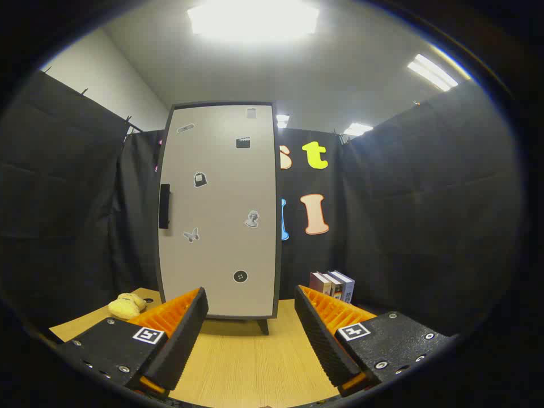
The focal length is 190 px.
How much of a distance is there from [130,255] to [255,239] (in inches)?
46.48

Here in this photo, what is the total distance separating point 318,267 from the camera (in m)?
1.28

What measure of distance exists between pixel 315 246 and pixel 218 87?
2787 mm

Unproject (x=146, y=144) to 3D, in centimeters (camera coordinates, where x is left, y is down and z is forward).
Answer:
(114.0, -66.0, 135.2)

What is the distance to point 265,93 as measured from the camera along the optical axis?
2348 millimetres

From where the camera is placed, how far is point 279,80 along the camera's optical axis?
6.805ft

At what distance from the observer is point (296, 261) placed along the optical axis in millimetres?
1291

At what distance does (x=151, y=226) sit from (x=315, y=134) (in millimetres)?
1577

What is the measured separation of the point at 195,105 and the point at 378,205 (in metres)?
1.07

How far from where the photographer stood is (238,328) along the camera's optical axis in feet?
1.48

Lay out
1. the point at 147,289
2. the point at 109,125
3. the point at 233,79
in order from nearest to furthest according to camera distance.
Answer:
the point at 147,289, the point at 109,125, the point at 233,79

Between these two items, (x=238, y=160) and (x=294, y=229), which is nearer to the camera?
(x=238, y=160)

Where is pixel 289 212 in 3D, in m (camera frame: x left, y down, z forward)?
(-0.128, 0.068, 1.359)

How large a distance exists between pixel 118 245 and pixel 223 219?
1.20 metres

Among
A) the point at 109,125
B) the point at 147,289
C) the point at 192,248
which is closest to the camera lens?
the point at 192,248

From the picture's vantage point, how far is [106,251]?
36.20 inches

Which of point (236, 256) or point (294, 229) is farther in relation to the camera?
point (294, 229)

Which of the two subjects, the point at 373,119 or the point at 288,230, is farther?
the point at 373,119

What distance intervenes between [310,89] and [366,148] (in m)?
1.87

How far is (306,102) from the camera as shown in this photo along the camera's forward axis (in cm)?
248.2

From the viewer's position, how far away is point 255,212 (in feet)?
1.58

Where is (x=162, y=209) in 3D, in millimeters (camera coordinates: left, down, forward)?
(290, 14, 436)

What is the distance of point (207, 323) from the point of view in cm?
46.5
